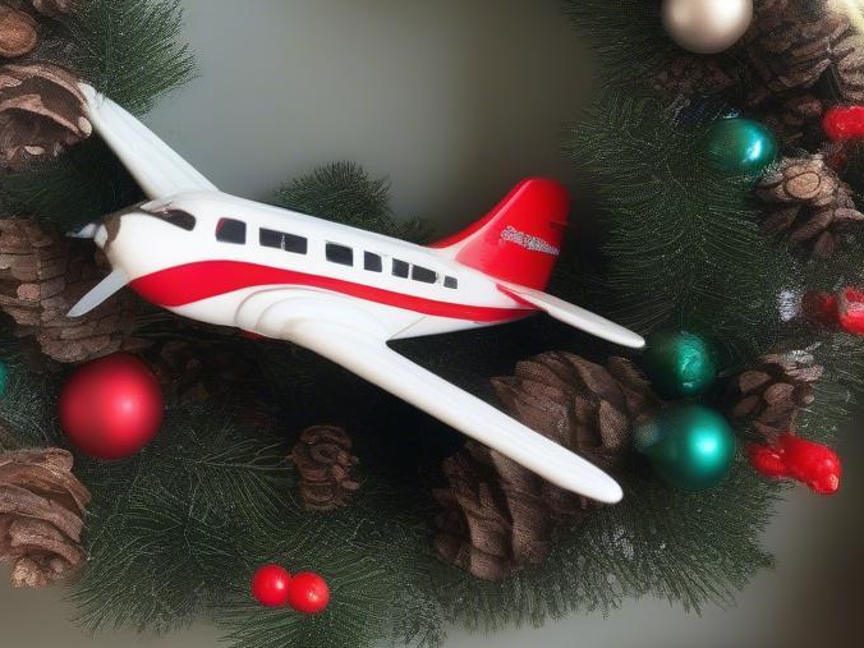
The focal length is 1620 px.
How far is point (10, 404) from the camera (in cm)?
63.0
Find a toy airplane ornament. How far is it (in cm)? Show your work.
Pixel: (343, 284)
Edges: (115, 214), (642, 343)
Size in the image = sqrt((642 - 115)^2 + (343 - 214)^2) = 543 px
Physical size ≈ 19.7 cm
Distance = focal length * physical size / size in the image = 1620 * 19.7 / 543 = 58.8 cm
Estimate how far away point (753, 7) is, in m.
0.62
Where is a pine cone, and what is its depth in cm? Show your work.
Pixel: (513, 495)
Edges: (453, 563), (620, 358)
Size in the image = sqrt((620 - 453)^2 + (563 - 358)^2) = 264 px
Physical size ≈ 10.0 cm
Distance = focal length * physical size / size in the image = 1620 * 10.0 / 264 = 61.4 cm
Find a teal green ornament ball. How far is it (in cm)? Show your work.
Pixel: (688, 446)
Edges: (637, 428), (734, 462)
Size in the image = sqrt((734 - 637)^2 + (462 - 428)^2) = 103 px
Physical size ≈ 3.8 cm
Distance = focal length * physical size / size in the image = 1620 * 3.8 / 103 = 59.8 cm
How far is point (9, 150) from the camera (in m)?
0.59
